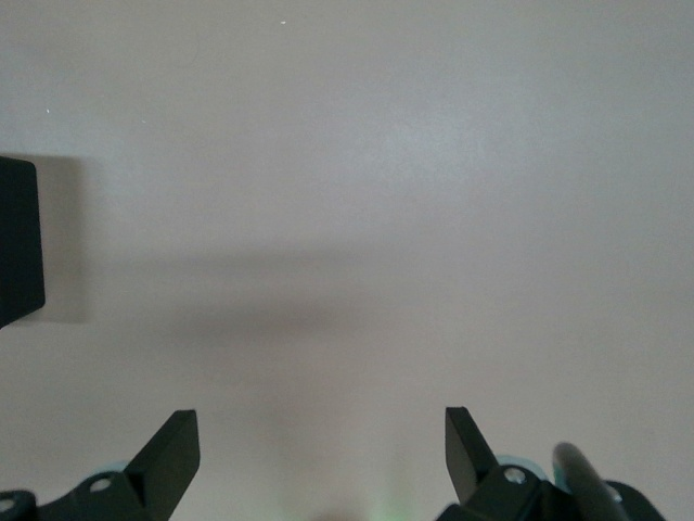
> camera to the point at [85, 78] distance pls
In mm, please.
approx. 588 millimetres
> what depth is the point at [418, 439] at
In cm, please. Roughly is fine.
approx. 67 centimetres
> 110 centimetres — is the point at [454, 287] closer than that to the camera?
yes
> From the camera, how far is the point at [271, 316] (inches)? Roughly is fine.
approx. 25 inches
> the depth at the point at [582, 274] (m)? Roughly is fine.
approx. 0.61 metres
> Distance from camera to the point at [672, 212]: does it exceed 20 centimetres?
yes
